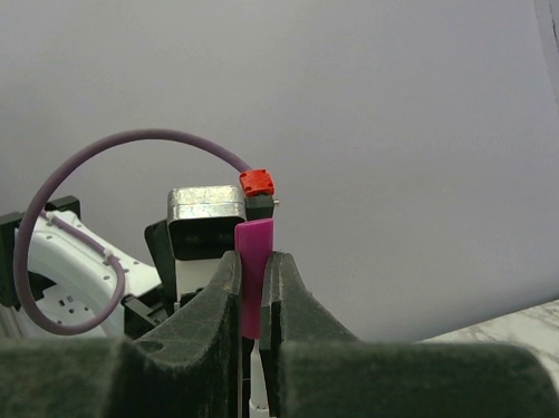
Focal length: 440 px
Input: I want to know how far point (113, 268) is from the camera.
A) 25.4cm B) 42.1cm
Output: B
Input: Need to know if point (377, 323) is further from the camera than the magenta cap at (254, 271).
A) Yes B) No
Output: A
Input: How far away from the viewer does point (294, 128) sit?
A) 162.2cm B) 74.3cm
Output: B
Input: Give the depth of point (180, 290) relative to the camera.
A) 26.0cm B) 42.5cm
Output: A
